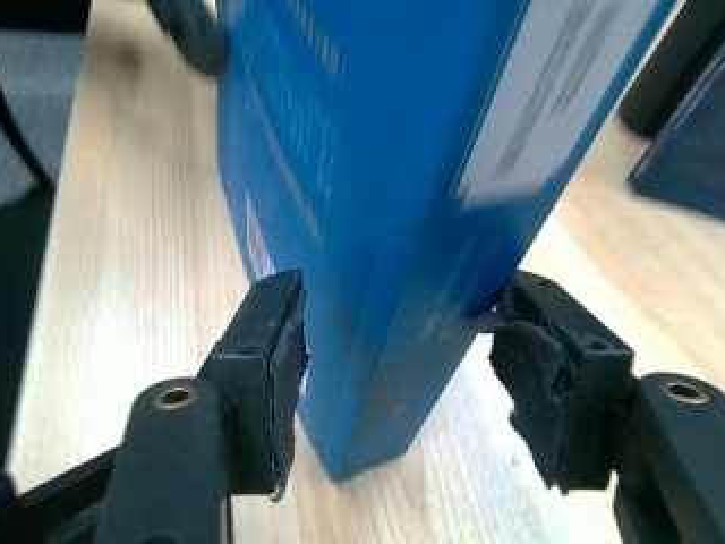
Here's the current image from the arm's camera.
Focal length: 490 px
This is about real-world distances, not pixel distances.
* **the spot at (513, 202) distance from the spot at (78, 318):** 16.7 centimeters
* **farther-by the spot at (705, 298) vs the spot at (78, 318):** 6.0 centimeters
* **farther from camera (the spot at (21, 449) vs the spot at (655, 404)):** the spot at (21, 449)
* **measured depth of the spot at (705, 234):** 27.2 centimeters
* **real distance the spot at (705, 298) to the spot at (21, 449):** 28.9 centimeters
* **depth reading for the spot at (513, 202):** 7.6 centimeters
* **depth to the spot at (365, 311):** 8.8 centimeters
* **Euclidean the spot at (705, 234)–the spot at (655, 404):** 26.0 centimeters
